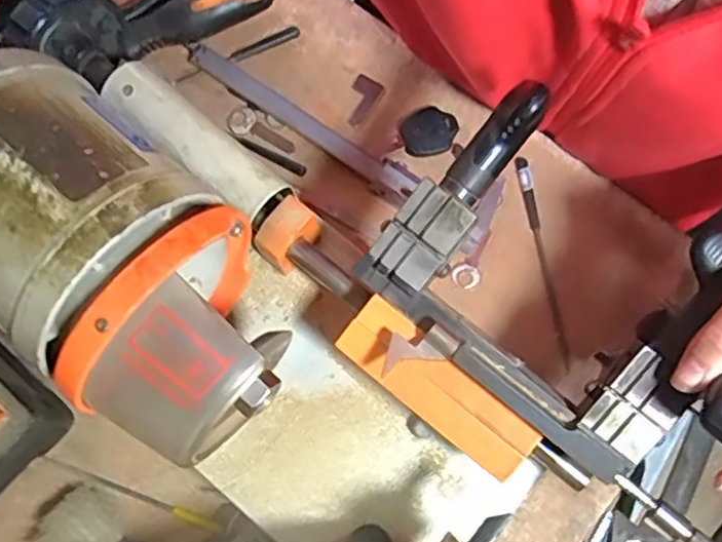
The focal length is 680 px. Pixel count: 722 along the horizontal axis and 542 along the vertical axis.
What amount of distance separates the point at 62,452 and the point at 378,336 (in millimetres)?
225

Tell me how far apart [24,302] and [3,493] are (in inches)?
8.07

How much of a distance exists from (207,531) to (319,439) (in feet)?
0.335

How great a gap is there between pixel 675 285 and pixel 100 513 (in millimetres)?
371

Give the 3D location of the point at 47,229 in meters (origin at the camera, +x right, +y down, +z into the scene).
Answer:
(-0.117, -0.015, 0.255)

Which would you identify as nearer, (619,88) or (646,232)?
(619,88)

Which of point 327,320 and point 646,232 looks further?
point 646,232

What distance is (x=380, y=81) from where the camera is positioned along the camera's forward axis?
1.503 feet

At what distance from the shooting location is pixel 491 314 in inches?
16.51

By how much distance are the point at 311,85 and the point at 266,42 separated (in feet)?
0.147

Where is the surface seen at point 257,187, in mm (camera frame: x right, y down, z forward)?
(-50, -40, 329)

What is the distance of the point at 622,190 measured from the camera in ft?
1.418

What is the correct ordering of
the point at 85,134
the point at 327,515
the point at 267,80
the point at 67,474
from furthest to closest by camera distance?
the point at 267,80 > the point at 67,474 > the point at 327,515 > the point at 85,134

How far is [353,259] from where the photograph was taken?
0.382m

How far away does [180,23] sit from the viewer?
17.58 inches

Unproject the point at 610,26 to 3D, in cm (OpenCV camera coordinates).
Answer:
(9.9, -9.7, 27.0)

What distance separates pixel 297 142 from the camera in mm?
449

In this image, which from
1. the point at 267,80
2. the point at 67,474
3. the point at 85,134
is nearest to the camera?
the point at 85,134

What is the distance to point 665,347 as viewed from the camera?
11.15 inches

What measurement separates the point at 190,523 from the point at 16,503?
10.4 centimetres

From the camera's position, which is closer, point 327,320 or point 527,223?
point 327,320

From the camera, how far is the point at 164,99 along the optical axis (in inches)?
13.53

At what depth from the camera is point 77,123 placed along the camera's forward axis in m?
0.278
